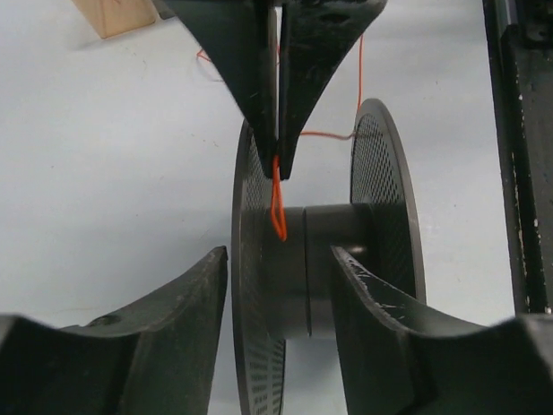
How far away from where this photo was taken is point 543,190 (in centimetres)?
31.8

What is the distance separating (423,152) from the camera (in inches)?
13.66

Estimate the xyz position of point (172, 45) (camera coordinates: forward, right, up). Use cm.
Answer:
(43.4, -12.8, 20.0)

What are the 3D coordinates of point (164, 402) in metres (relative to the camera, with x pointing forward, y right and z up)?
(0.071, -0.023, -0.040)

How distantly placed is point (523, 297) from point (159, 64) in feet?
1.483

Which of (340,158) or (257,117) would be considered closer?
(257,117)

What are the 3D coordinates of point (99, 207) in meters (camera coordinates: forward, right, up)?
(0.362, -0.182, 0.000)

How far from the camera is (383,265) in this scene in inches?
6.64

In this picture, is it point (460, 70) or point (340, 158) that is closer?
point (340, 158)

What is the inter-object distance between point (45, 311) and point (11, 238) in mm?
92

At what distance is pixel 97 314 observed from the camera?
322mm

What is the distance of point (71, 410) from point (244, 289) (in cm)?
9.1

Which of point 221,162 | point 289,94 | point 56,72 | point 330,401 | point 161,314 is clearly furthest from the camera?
point 56,72

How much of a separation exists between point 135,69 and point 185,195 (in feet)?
0.614

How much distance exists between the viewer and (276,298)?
0.187 metres

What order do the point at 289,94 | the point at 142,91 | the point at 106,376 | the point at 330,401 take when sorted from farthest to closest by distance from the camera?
the point at 142,91, the point at 330,401, the point at 289,94, the point at 106,376

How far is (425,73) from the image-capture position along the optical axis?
0.381 m

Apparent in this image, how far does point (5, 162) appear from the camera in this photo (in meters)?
0.396

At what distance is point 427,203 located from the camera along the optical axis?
0.328 metres

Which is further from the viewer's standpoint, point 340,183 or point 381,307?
point 340,183

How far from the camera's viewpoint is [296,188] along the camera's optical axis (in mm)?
347

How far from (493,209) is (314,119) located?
19.5 cm

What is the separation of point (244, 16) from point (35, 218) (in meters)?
0.371
